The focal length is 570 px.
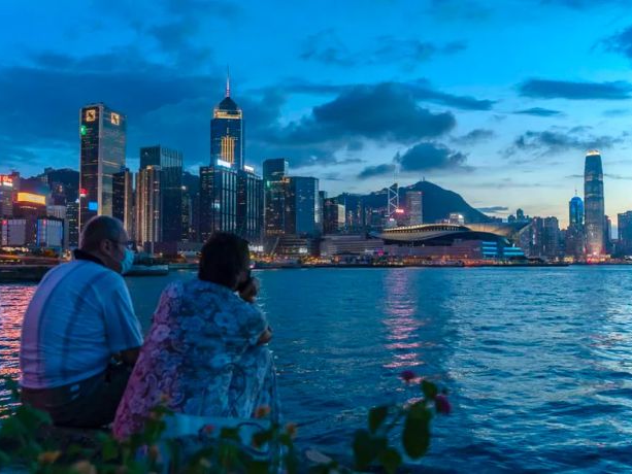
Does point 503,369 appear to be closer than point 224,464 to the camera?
No

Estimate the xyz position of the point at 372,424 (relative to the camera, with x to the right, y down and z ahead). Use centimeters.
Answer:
(18, 58, 176)

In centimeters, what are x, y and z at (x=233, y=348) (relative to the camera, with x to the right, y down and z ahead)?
(-44, 59, 299)

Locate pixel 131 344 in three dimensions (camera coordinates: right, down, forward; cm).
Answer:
(-122, 71, 372)

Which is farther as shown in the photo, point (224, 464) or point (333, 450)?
point (333, 450)

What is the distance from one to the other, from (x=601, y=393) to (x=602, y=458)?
14.1 ft

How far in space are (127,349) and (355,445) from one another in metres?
2.44

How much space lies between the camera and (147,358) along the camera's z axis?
120 inches

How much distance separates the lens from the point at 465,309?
32104 millimetres

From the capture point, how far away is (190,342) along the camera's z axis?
9.66 feet

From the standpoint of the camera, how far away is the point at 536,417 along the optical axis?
9.14 m

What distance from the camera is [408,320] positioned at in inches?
1001

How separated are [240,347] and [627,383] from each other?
11.9m

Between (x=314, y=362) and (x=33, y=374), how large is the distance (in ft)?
36.1

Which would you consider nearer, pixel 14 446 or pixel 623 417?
pixel 14 446

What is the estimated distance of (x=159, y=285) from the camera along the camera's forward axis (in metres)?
67.6

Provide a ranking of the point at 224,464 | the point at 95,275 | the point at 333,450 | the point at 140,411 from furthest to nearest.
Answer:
the point at 333,450
the point at 95,275
the point at 140,411
the point at 224,464

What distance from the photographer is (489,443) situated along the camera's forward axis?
7733 mm

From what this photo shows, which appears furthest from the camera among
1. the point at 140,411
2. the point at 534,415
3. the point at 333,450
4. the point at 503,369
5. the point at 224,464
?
the point at 503,369

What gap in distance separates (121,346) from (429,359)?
12289 mm

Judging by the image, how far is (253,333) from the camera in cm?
300

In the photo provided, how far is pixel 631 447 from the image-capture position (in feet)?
25.7

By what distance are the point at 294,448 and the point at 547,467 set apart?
20.6 feet
